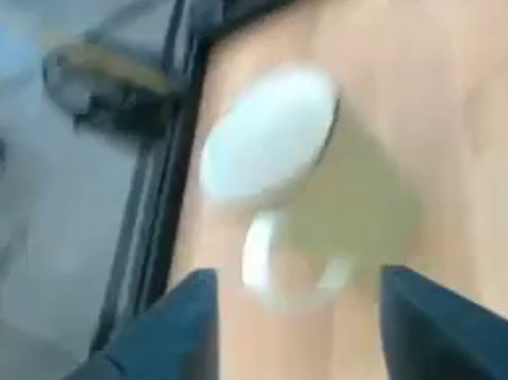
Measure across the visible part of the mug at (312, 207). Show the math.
Physical size ≈ 13.2 cm
Opposite edges: (248, 88), (352, 280)
Size in the image = √((352 − 248)² + (280 − 88)²) = 218 px
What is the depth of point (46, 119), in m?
3.00
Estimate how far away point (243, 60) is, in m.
0.61
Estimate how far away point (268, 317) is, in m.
0.44
